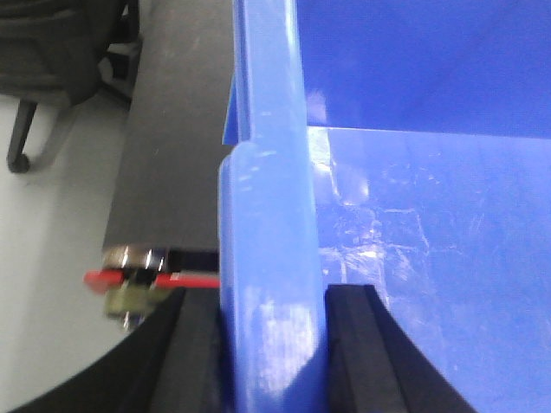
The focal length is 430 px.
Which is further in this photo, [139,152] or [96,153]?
[96,153]

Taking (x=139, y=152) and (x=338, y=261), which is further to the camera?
(x=139, y=152)

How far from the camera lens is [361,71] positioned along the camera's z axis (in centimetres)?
25.1

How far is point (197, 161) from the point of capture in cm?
55.3

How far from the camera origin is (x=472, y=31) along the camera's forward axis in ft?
0.774

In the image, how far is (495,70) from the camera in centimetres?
26.0

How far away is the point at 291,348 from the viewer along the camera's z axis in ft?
0.277

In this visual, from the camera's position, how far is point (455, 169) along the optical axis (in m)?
0.320

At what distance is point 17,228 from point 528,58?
139.8cm

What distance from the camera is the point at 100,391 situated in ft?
0.216

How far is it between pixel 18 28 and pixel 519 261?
3.040 ft

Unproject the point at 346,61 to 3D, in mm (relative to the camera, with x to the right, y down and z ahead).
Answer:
(40, -83, 243)

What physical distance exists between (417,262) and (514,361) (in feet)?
0.279

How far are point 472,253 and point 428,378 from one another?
25.9 centimetres

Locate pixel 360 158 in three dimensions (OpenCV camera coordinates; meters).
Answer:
(0.062, -0.035, 0.312)

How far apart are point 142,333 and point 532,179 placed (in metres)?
0.330

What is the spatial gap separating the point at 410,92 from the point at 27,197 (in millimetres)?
1357

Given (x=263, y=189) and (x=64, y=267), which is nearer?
(x=263, y=189)

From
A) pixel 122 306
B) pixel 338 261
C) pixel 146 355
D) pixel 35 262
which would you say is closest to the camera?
pixel 146 355

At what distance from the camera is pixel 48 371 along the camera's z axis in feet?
3.898

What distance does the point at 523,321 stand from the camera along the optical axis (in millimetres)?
297

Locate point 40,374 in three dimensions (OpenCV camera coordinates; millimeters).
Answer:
(-641, 457, 1180)

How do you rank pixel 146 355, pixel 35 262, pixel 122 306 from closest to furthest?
pixel 146 355
pixel 122 306
pixel 35 262
